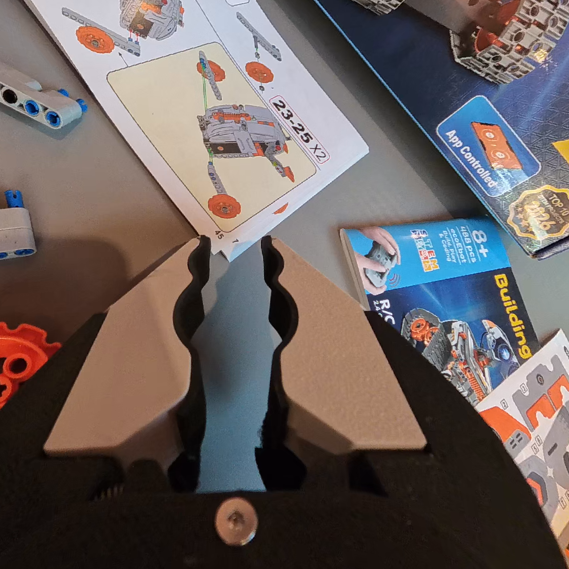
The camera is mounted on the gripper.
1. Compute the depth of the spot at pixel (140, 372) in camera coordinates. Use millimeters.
Roughly 75 millimeters from the viewpoint.
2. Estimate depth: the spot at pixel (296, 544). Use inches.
Maybe 2 inches.
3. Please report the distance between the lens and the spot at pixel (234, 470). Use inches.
5 inches.
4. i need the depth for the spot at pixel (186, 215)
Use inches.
It's about 6 inches away.
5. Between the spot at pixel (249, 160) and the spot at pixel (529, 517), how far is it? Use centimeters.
16 centimeters
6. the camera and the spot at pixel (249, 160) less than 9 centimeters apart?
No
